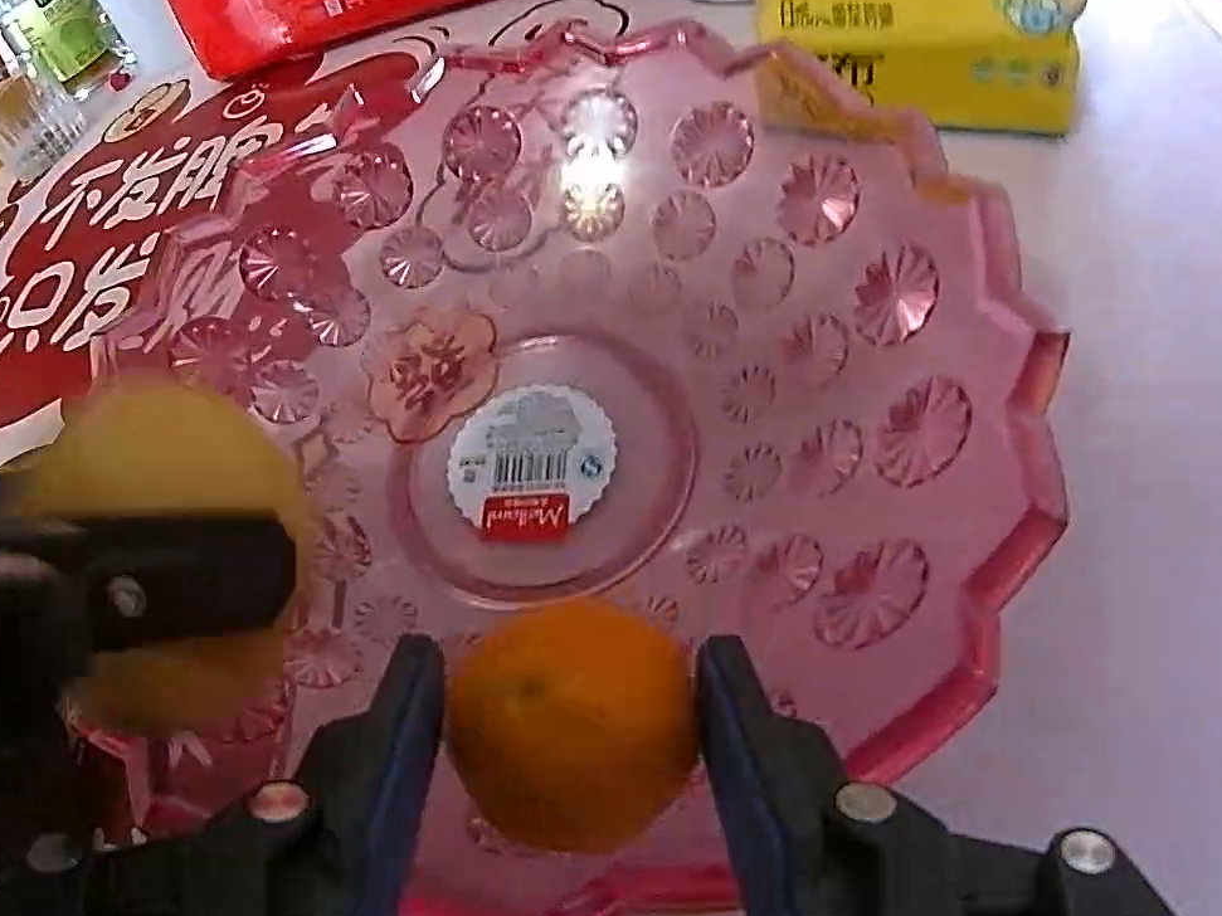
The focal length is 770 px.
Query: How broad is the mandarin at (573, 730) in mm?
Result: Roughly 35 mm.
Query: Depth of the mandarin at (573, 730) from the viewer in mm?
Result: Its depth is about 97 mm.
